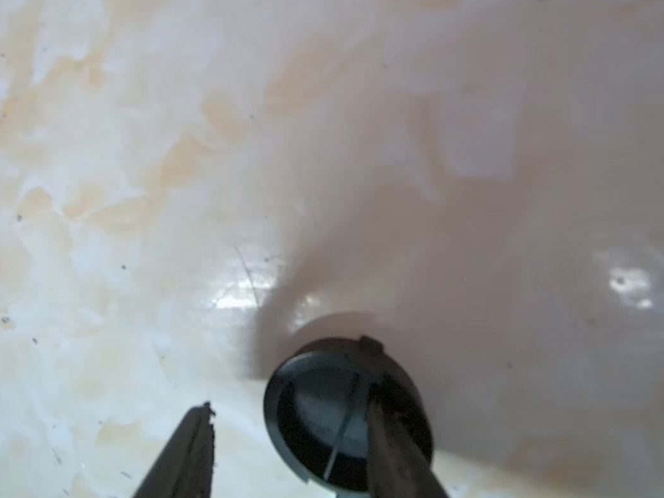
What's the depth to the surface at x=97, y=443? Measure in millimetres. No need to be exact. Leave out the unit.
140
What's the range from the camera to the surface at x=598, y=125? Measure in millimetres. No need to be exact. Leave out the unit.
74
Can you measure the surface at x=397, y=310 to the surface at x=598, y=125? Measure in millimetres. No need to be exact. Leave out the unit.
49
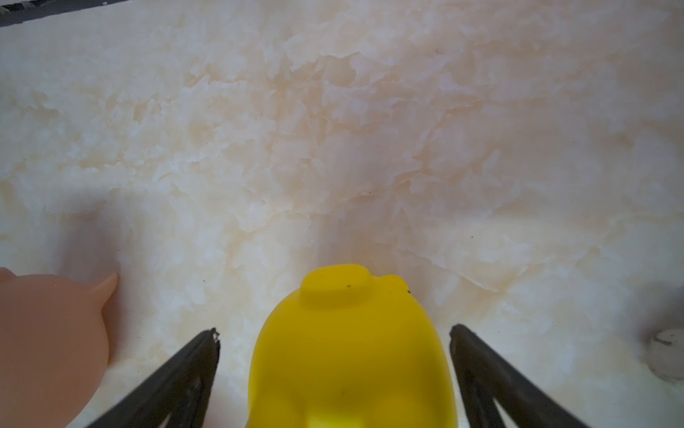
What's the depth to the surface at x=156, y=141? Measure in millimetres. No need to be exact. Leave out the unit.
231
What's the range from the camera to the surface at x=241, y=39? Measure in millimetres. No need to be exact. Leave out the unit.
226
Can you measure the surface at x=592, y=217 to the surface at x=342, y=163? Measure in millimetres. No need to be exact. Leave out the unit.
178
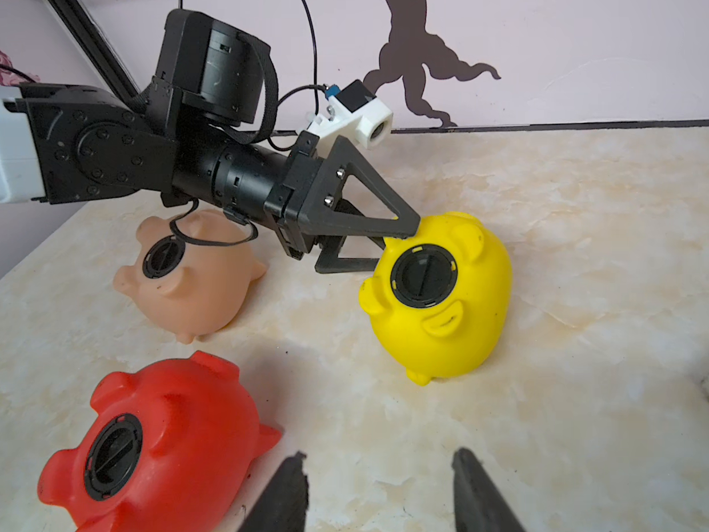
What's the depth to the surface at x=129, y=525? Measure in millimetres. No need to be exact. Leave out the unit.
221
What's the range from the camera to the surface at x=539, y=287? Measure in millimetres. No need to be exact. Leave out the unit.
335
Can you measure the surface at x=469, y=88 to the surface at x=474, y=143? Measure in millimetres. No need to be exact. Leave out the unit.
84
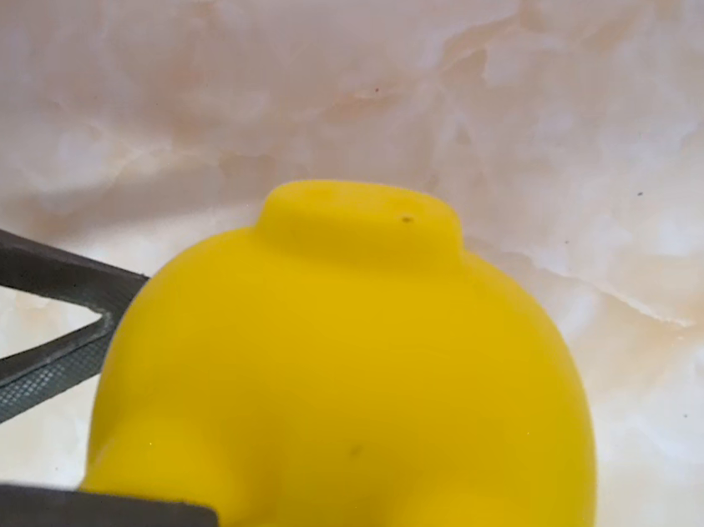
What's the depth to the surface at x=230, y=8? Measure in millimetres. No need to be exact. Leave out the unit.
176
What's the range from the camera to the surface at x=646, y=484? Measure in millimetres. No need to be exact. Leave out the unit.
175
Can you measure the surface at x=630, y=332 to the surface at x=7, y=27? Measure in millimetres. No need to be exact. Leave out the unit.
214
